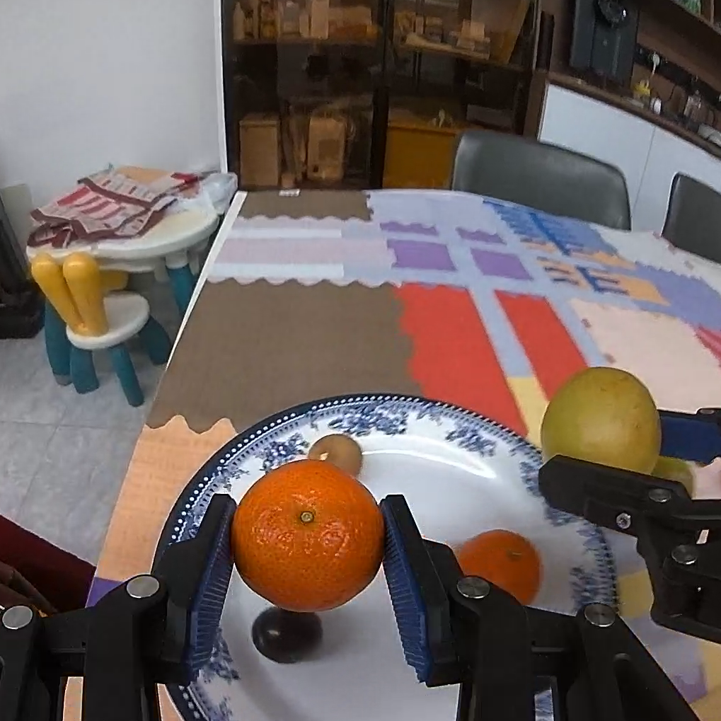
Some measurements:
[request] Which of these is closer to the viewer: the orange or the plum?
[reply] the orange
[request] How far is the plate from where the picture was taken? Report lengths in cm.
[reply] 21.1 centimeters
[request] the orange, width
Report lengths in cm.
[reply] 3.6 centimeters
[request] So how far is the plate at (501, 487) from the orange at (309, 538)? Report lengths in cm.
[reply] 16.0 centimeters
